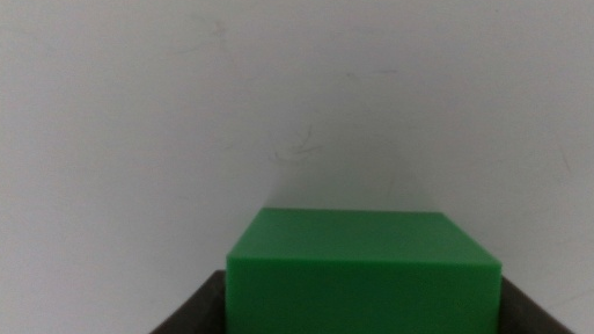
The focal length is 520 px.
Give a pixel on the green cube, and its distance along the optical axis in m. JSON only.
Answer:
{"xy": [363, 277], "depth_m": 0.095}

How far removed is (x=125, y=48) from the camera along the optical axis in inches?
5.52

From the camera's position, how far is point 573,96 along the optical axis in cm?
13.7

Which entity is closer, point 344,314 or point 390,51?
point 344,314

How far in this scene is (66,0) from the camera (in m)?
0.14

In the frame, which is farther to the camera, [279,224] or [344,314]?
[279,224]

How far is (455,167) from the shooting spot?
139mm

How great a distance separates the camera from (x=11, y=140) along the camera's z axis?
143mm

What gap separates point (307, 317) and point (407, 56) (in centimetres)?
7.6

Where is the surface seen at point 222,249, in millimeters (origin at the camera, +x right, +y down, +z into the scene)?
(-20, 22, 143)

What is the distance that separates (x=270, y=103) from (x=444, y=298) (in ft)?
0.23

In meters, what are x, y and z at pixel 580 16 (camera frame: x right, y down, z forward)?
(0.074, -0.039, 0.136)

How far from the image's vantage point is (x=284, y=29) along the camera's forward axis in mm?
138

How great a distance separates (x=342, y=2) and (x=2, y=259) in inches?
4.48

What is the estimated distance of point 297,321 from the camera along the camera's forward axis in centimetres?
9.6

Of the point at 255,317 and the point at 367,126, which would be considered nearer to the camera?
the point at 255,317

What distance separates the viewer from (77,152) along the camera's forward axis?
14.2 cm

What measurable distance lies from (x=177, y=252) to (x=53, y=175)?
3.9 cm
